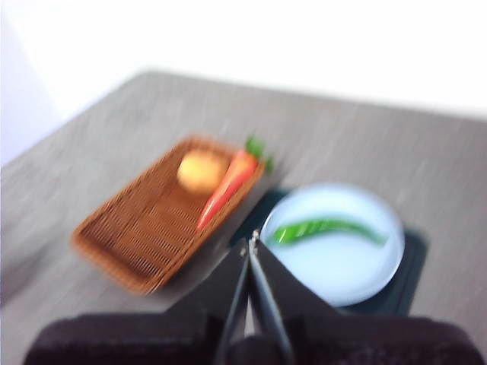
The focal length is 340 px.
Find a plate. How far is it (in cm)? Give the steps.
Pixel: (340, 265)
Edges: (293, 193), (385, 285)
Size in pixels = √((385 − 293)² + (285 − 193)²) = 130 px
Physical size ≈ 19.5 cm
Depth = focal length × physical size ÷ size in pixels = 340 × 19.5 ÷ 130 = 51.0 cm
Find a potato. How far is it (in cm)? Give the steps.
Pixel: (202, 170)
Edges: (191, 192), (211, 152)
Size in pixels = √((211 − 191)² + (192 − 152)²) = 45 px
Physical size ≈ 8.2 cm
Depth = focal length × physical size ÷ size in pixels = 340 × 8.2 ÷ 45 = 62.0 cm
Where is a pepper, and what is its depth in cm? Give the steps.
Pixel: (290, 233)
Edges: (275, 231), (374, 231)
Size in pixels = 374 − 275 = 99 px
Physical size ≈ 14.5 cm
Depth = focal length × physical size ÷ size in pixels = 340 × 14.5 ÷ 99 = 49.8 cm
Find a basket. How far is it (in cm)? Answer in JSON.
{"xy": [141, 236], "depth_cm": 57.2}
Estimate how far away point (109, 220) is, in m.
0.562
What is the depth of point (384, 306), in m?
0.442
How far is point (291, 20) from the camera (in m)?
0.731
